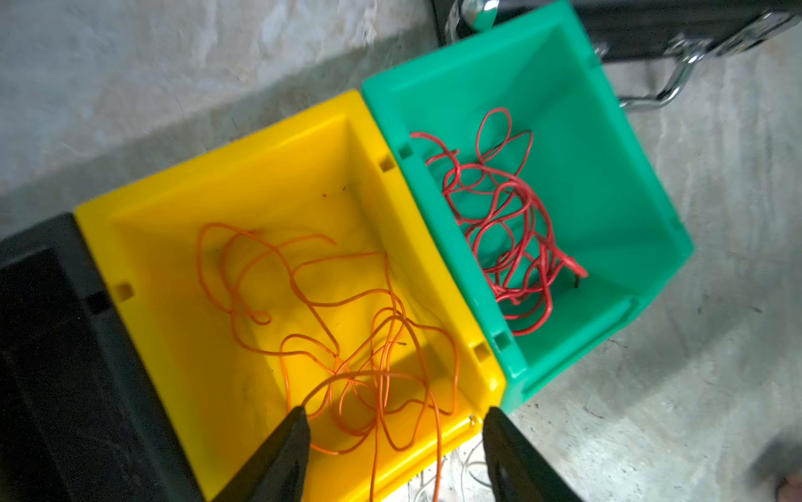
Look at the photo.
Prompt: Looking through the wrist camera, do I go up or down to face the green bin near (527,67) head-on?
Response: up

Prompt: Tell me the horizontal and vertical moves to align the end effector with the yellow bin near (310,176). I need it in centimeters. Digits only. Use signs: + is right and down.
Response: -4.5, -5.6

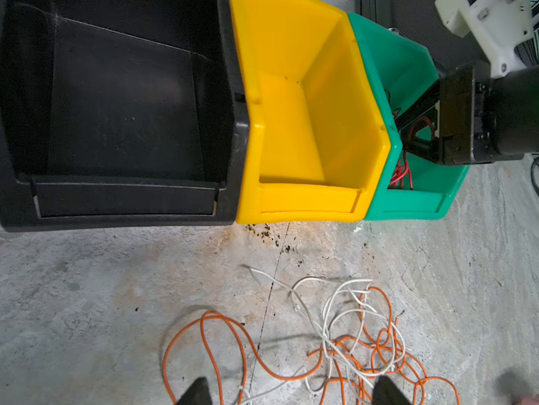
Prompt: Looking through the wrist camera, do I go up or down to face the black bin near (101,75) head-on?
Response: up

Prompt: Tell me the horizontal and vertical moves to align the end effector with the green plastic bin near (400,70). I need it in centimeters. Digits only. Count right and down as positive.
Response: 13.4, -8.9

